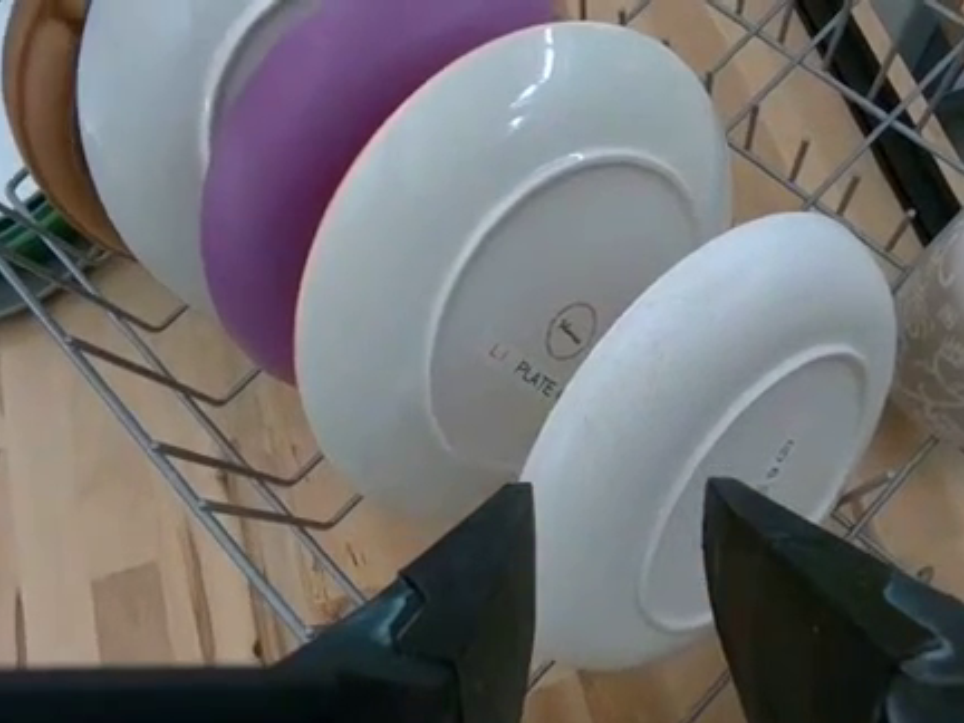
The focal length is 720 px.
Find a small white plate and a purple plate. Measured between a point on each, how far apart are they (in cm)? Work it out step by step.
Small white plate: at (536, 186), depth ≈ 23.4 cm
Purple plate: at (349, 63), depth ≈ 24.1 cm
Offset across the image ≈ 7.6 cm
Depth offset = 24.1 − 23.4 = 0.7 cm
Straight-line distance = √(offset across the image² + depth offset²) = √(7.6² + 0.7²) = 7.6 cm
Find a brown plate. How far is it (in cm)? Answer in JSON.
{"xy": [41, 41], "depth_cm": 27.0}
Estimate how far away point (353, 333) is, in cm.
22.8
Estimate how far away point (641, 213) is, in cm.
26.8
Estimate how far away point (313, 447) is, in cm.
44.0
